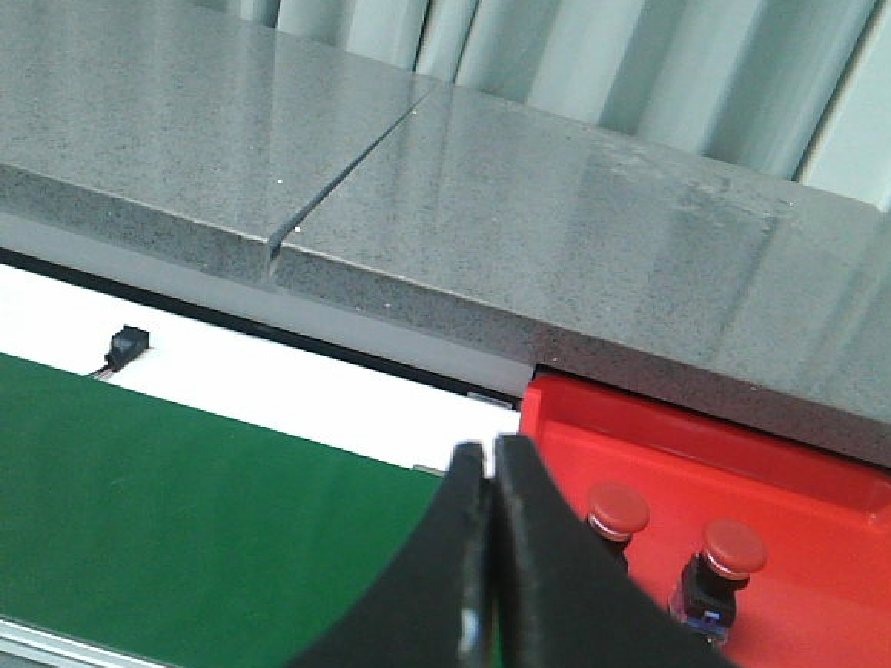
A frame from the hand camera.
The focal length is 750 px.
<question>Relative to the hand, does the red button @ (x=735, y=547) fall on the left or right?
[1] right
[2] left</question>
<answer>[1] right</answer>
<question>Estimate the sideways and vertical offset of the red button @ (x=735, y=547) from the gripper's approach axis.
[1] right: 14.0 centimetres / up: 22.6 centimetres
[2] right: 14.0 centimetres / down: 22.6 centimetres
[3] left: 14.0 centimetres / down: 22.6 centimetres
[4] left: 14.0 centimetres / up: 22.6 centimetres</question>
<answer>[2] right: 14.0 centimetres / down: 22.6 centimetres</answer>
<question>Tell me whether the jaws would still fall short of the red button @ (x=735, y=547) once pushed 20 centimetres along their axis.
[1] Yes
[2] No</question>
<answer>[1] Yes</answer>
